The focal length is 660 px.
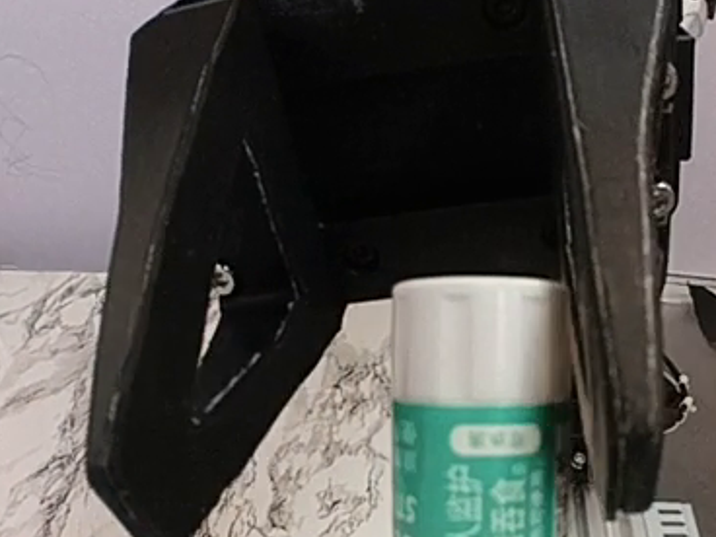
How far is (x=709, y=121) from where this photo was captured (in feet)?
1.916

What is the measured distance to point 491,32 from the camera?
0.104 m

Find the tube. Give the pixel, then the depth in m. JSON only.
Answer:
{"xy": [481, 508], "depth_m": 0.059}

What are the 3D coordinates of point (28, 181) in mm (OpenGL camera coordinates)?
(-416, 115, -758)

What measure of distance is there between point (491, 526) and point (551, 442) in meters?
0.010

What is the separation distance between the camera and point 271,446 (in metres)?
0.475

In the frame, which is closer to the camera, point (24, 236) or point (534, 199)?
point (534, 199)

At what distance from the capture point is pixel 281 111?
11.6 centimetres

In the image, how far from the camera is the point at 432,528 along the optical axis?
0.061 meters

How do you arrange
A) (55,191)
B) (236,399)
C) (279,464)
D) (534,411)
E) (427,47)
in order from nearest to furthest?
(534,411), (236,399), (427,47), (279,464), (55,191)

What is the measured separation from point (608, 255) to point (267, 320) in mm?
65

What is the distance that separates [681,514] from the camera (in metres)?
0.395

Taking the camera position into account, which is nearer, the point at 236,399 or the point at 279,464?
the point at 236,399

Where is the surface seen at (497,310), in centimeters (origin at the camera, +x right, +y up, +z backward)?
(1.3, -0.4, -6.1)

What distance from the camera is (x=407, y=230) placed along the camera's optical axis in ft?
0.421

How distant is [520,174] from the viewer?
0.121 m

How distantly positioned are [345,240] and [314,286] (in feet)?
0.044

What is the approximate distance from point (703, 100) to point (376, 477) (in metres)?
0.475
